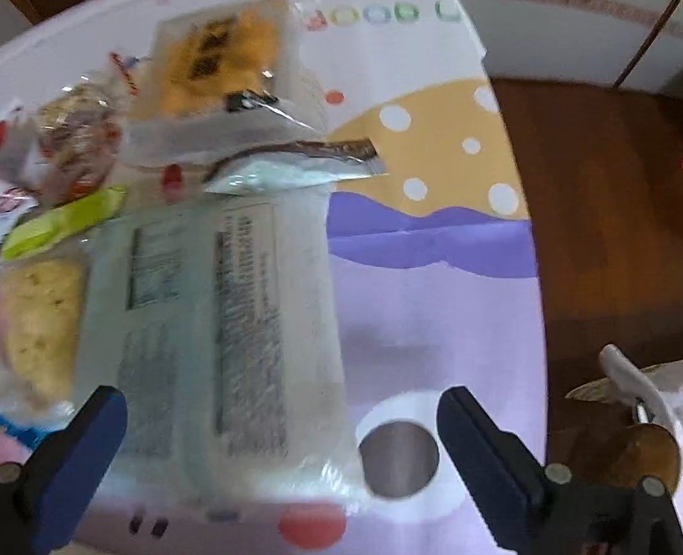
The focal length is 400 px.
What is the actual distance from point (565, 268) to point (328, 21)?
871mm

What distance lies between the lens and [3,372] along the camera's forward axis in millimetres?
170

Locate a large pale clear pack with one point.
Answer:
(216, 324)

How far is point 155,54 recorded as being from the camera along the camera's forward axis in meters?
0.181

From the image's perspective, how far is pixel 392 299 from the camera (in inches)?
7.24

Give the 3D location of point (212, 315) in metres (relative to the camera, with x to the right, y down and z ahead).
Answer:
(-0.051, 0.015, 0.149)

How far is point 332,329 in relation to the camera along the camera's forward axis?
0.475 ft

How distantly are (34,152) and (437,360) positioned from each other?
0.863 feet

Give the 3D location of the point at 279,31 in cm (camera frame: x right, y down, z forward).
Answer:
(-2.7, -12.5, 17.0)

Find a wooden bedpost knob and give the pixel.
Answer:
(647, 453)

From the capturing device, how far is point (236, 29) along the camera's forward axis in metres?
0.169

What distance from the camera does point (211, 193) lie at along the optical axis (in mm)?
162

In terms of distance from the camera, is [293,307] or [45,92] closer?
[293,307]

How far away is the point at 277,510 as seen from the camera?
0.165 meters

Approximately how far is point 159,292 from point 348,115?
0.443 ft

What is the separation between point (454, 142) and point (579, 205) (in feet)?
2.998

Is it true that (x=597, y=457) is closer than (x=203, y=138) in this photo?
No

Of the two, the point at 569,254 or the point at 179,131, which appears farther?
the point at 569,254

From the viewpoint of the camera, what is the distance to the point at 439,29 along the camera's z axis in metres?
0.215
